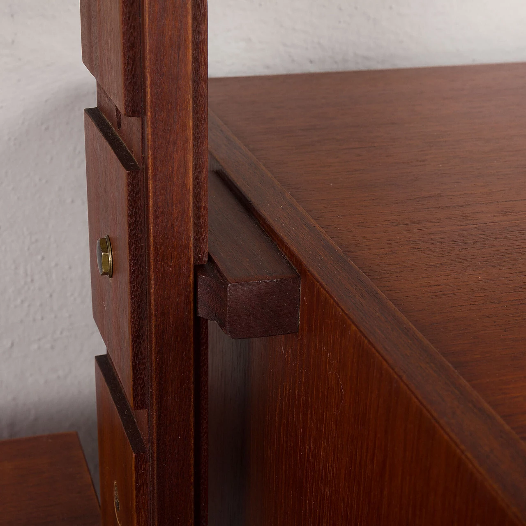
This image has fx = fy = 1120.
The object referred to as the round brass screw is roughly 1.1 cm long.
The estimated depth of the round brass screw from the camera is 30.6 cm.
